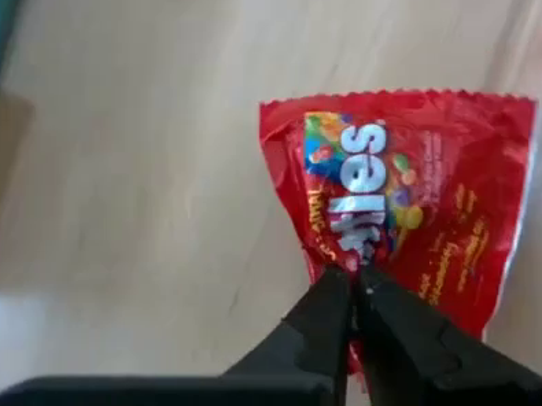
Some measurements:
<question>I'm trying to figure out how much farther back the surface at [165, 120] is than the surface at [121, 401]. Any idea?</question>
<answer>The range offset of the surface at [165, 120] beyond the surface at [121, 401] is 0.110 m.</answer>
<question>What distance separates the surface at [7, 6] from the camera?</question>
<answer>The distance from the camera to the surface at [7, 6] comes out to 0.157 m.</answer>
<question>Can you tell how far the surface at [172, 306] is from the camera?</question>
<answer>The estimated depth of the surface at [172, 306] from the camera is 0.144 m.</answer>
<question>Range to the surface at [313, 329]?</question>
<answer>The camera sees the surface at [313, 329] at a depth of 0.071 m.</answer>
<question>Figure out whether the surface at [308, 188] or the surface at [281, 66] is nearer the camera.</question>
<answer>Between the surface at [308, 188] and the surface at [281, 66], the nearer to the camera turns out to be the surface at [308, 188].</answer>
